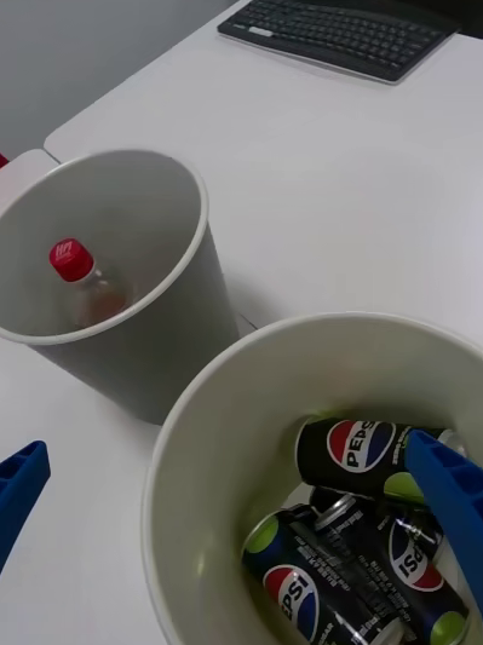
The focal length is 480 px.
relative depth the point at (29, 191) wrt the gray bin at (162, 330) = 7 centimetres
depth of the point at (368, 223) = 60 centimetres
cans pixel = (357, 448)
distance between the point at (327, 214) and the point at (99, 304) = 34 centimetres
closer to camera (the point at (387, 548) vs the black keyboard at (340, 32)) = the point at (387, 548)
